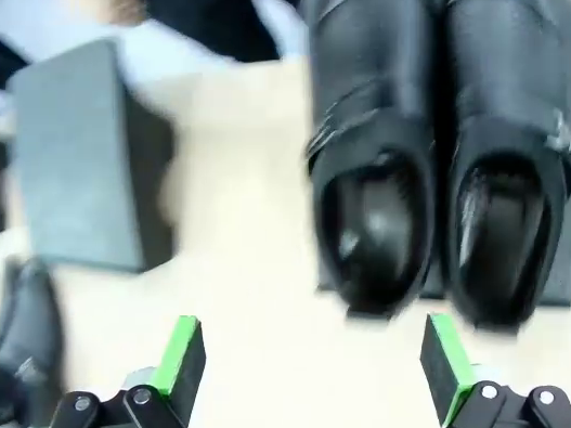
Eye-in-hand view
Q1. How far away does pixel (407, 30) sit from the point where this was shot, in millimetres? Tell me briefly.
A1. Looks like 211 mm.

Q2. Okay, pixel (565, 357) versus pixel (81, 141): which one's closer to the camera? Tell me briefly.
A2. I'd say pixel (565, 357).

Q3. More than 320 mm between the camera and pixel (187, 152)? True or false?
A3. True.

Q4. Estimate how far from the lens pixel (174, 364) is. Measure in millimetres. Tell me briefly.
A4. Roughly 110 mm from the viewpoint.

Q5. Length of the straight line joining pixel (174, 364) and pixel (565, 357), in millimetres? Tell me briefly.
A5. 349 mm or so.

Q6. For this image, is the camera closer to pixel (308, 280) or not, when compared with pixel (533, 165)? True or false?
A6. False.

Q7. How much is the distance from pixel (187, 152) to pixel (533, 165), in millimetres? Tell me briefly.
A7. Straight line: 361 mm.

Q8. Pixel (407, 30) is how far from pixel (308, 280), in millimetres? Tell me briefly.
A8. Close to 246 mm.

